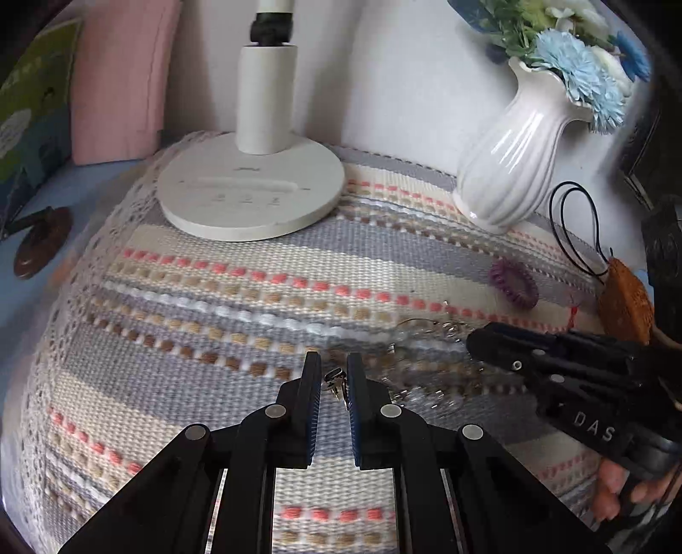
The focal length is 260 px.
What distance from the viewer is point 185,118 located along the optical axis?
238 millimetres

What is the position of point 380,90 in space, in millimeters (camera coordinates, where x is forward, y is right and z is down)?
(218, 48, -214)

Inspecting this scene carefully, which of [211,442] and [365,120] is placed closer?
[211,442]

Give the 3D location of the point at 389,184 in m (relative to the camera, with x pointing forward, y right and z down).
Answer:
(0.236, 0.053, -0.103)

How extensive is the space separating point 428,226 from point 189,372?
207mm

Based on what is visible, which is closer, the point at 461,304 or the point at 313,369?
the point at 313,369

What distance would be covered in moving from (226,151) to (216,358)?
0.184 m

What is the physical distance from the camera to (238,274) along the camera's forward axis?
0.151m

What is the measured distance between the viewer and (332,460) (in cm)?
10.4

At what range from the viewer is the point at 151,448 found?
0.085 meters

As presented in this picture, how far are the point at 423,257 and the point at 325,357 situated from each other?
108 mm

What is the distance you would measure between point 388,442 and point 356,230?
0.503 feet

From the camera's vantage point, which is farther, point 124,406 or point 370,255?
point 370,255

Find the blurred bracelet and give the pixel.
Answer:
[426, 384]

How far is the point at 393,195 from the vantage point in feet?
0.745

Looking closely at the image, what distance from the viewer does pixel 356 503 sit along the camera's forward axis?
0.302 ft

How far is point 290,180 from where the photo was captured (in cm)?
18.7

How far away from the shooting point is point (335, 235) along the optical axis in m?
0.184
